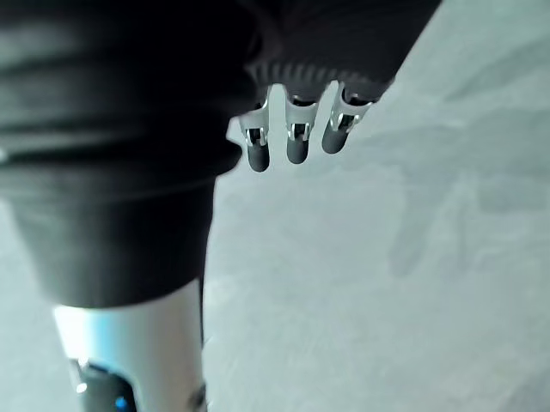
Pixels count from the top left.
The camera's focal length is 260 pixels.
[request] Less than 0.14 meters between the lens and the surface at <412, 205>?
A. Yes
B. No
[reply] B. No
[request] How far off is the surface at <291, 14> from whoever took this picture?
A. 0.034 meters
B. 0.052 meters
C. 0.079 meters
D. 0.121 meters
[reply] B. 0.052 meters
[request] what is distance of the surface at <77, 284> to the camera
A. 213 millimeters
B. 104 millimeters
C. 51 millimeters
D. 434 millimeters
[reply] C. 51 millimeters
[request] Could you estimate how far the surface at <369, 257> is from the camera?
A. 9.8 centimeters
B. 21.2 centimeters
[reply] B. 21.2 centimeters
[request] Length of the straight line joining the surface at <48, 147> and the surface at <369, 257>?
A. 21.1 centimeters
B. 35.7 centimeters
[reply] A. 21.1 centimeters
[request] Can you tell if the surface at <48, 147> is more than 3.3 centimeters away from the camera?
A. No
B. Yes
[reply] B. Yes
